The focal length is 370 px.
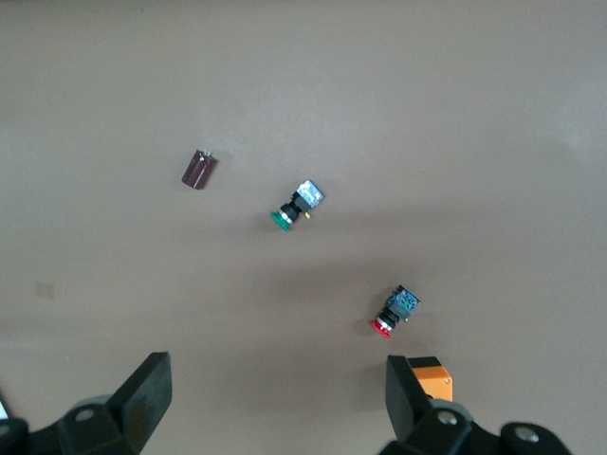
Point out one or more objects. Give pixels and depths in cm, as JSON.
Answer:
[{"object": "red button", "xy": [394, 313], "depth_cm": 55.7}]

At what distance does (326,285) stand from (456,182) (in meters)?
0.25

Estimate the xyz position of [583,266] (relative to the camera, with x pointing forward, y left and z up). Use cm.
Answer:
(57.1, -43.7, -6.0)

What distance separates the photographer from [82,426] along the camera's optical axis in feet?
0.33

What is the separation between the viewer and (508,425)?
10.0 centimetres

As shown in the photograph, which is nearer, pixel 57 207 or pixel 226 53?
pixel 226 53

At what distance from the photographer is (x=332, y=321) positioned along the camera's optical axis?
0.58 metres

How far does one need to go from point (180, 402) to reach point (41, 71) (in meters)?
0.55

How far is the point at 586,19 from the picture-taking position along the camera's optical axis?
514 mm

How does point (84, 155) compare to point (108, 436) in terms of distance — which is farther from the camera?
point (84, 155)

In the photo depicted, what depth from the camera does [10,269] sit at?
56.8 cm

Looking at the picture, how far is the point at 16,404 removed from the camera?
60.4cm

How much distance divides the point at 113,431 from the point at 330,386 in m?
0.55

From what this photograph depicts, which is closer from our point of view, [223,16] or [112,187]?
[223,16]

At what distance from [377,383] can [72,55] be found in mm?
680

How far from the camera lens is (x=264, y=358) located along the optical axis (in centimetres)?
59.4

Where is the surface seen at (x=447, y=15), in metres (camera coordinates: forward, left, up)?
(0.513, -0.199, 0.301)

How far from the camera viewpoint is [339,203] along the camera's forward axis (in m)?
0.55
